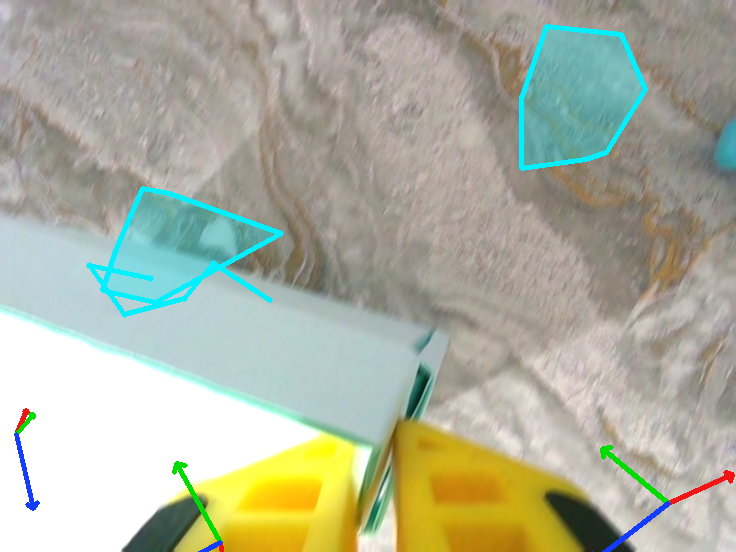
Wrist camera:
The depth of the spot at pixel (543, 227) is 0.188 meters.
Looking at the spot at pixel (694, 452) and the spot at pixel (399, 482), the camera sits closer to the spot at pixel (399, 482).
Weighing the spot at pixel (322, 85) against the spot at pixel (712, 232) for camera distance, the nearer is the spot at pixel (712, 232).
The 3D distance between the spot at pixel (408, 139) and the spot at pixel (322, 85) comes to 0.048 meters.
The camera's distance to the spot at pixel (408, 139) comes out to 0.199 meters.
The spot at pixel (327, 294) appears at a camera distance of 0.210 meters.
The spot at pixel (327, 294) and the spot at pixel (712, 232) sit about 0.160 meters from each other.
